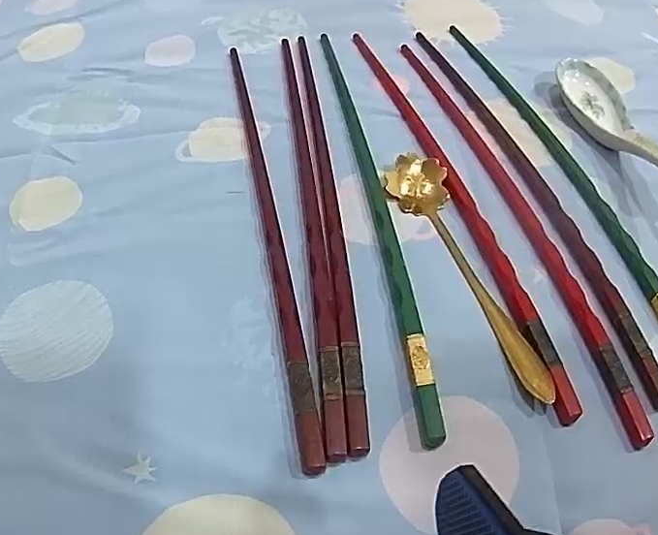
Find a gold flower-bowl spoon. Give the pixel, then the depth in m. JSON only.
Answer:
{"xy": [458, 253], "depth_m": 0.238}

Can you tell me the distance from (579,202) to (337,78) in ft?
0.450

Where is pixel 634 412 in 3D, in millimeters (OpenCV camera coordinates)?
(114, 49, 192)

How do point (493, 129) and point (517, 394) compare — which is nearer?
point (517, 394)

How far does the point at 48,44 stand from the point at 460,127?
10.24 inches

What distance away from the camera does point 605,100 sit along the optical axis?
29.4 cm

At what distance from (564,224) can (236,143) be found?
6.04 inches

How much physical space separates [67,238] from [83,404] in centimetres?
8.1

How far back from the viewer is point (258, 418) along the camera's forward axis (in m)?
0.194

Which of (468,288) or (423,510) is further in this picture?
(468,288)

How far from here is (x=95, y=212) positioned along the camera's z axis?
24.8 cm

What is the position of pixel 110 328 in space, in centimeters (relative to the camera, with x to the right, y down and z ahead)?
(-8.2, 2.3, 21.3)

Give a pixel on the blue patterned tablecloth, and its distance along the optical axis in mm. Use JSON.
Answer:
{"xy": [88, 213], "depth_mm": 248}

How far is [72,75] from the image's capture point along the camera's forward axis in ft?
1.031

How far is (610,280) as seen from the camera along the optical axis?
0.232 meters

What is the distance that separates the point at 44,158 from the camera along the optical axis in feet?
0.885

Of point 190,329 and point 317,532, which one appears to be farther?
point 190,329

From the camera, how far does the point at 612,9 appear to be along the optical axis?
0.370 meters

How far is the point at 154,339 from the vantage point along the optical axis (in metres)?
0.211

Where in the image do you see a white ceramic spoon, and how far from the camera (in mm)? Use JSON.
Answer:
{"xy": [613, 122], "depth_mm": 285}
